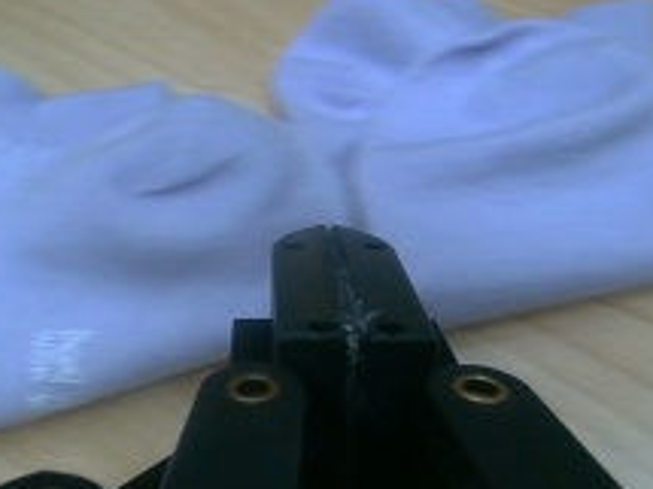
Let me check the distance from the spot at (362,150) to the spot at (545,71). Answer in millimetres. Leave out the unit.
Answer: 47
Let me check the distance from the spot at (47,44) to the spot at (171,7). Answer in millimetres. Leave out the unit.
Answer: 41
Let me check the distance from the spot at (138,457) to the spot at (536,92). Answer in millimetres. Leave out the unit.
Answer: 122
